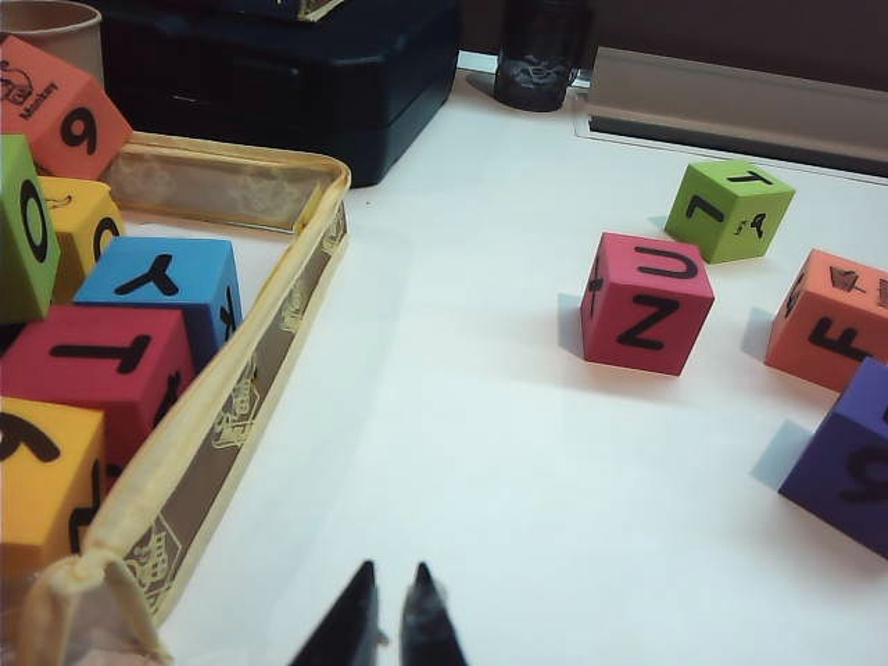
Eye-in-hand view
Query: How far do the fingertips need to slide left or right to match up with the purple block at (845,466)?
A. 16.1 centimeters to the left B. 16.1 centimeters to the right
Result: B.
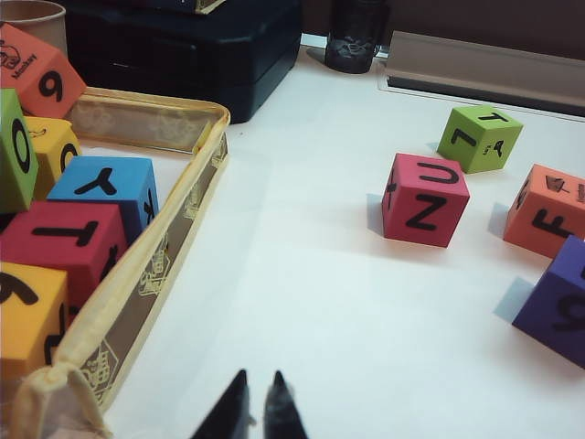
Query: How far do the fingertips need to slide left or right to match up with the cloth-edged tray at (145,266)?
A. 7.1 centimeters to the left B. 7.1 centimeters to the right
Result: A.
